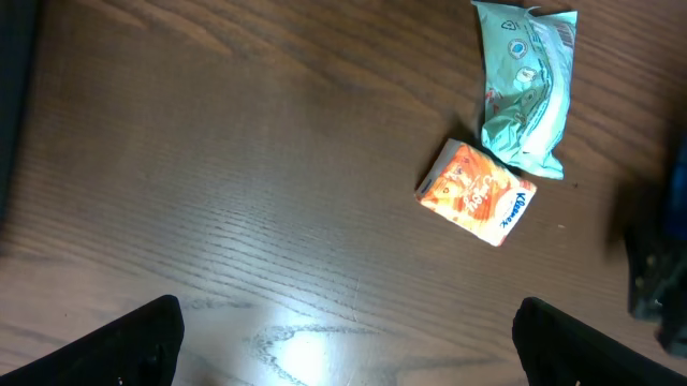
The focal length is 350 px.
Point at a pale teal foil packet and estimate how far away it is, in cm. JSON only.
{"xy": [528, 41], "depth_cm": 22.8}
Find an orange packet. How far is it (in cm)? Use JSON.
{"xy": [470, 191], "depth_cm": 24.8}
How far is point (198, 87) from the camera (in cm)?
25.0
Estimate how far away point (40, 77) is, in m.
0.241
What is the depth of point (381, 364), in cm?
29.9
